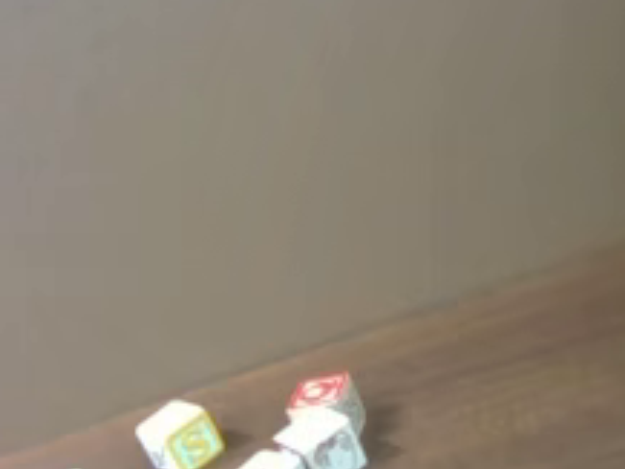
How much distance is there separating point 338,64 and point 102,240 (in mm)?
188

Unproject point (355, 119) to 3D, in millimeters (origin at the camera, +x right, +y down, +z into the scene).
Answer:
(29, -73, 605)

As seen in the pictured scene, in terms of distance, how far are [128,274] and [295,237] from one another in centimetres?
10.9

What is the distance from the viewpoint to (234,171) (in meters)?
0.62

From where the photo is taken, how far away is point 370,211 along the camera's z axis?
2.055ft

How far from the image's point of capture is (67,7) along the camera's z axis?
591 mm

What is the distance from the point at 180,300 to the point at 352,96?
178mm

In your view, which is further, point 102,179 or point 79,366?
point 79,366

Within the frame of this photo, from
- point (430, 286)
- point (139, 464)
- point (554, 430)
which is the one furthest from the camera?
point (430, 286)

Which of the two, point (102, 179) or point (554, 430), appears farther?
point (102, 179)

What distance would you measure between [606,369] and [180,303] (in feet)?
0.97

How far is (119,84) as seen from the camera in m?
0.60

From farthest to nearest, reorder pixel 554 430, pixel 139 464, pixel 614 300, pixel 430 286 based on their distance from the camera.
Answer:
pixel 430 286
pixel 139 464
pixel 614 300
pixel 554 430

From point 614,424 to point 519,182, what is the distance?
0.729 ft

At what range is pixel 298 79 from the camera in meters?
0.60

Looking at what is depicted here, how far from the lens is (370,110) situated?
604 millimetres

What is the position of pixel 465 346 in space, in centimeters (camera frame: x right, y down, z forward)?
(9.4, 6.9, 57.2)

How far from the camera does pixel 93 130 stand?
2.020 ft

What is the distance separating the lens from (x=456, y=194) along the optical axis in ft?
2.03

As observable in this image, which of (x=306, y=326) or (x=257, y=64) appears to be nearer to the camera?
(x=257, y=64)

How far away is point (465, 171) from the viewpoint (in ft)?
2.02

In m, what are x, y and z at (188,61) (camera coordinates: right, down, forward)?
(-0.070, -0.104, 0.599)

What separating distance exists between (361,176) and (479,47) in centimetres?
11.3
